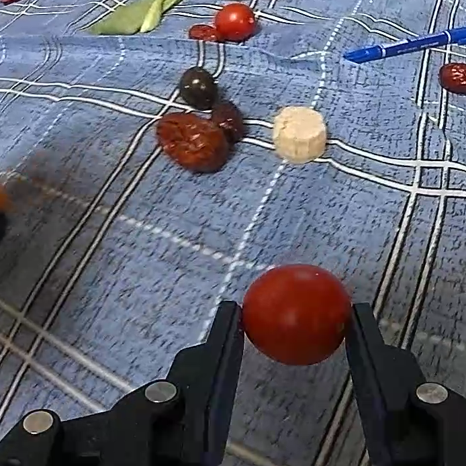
Query: Starting from the centre of the picture, which direction leads toward the blue marker seen at 462,35, left or right?
Result: right
Query: Suppose the blue marker seen at 462,35 gets towed away from the red tomato seen at 298,307. Which side of the blue marker seen at 462,35 is at the back, right or left?
Result: left
Query: Towing the blue marker seen at 462,35 and the red tomato seen at 298,307 away from the lens together, is the blue marker seen at 462,35 the trailing one?
Result: no
Query: Suppose a depth-based mist overlay is applied to the picture. Which of the blue marker seen at 462,35 or the red tomato seen at 298,307 would be hidden more by the mist?
Result: the blue marker
